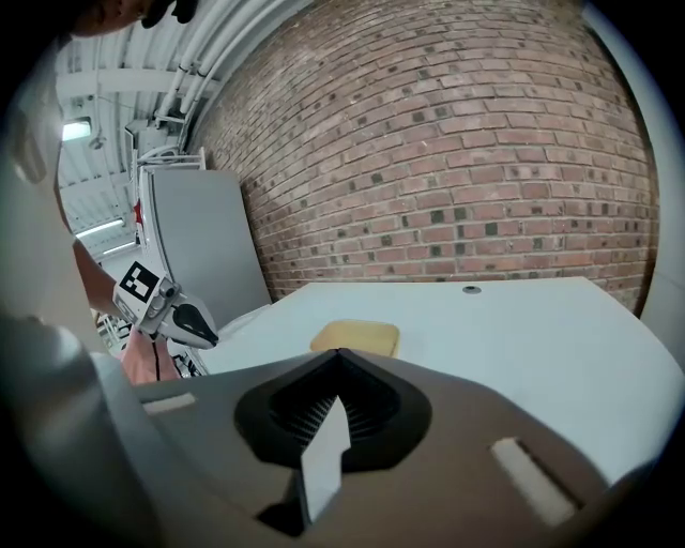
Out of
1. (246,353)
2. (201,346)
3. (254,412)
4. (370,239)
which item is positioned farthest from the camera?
(370,239)

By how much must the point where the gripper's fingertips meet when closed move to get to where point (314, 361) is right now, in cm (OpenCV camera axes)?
(-1.1, 0.2, -1.6)

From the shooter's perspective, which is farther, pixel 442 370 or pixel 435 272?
pixel 435 272

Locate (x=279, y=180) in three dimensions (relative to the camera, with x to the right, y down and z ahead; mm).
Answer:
(-323, -468, 732)

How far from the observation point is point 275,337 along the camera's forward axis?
42.0cm

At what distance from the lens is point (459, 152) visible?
1.210ft

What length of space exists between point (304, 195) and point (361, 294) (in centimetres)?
51.4

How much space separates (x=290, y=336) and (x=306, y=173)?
0.66 meters

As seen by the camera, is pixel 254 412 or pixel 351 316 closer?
pixel 254 412

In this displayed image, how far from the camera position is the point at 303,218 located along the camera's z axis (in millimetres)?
743

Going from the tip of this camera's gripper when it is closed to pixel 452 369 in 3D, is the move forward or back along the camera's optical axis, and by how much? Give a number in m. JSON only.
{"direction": "forward", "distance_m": 0.106}

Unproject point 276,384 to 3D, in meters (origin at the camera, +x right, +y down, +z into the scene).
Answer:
(-0.027, 0.046, 0.056)

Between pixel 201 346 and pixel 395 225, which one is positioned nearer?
pixel 201 346

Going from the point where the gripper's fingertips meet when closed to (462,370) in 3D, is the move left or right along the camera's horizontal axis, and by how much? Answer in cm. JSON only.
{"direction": "right", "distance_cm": 20.1}

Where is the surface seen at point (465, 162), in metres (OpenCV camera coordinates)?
(0.377, -0.340, 0.372)

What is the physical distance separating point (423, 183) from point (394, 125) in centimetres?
23.0

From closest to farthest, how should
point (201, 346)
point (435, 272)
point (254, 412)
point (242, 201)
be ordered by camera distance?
point (254, 412) → point (201, 346) → point (435, 272) → point (242, 201)

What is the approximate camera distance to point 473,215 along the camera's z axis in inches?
16.40

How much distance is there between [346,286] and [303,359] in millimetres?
603

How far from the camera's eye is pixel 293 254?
2.795 feet

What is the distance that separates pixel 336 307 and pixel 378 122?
66.9 centimetres

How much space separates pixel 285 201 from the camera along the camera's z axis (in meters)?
0.76

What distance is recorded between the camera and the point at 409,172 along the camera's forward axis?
47.0cm

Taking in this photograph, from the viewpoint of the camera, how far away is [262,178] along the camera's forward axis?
0.78 meters

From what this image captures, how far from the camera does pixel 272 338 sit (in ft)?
1.37

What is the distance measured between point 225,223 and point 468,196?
1.09 meters

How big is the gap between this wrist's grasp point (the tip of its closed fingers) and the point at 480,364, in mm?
271
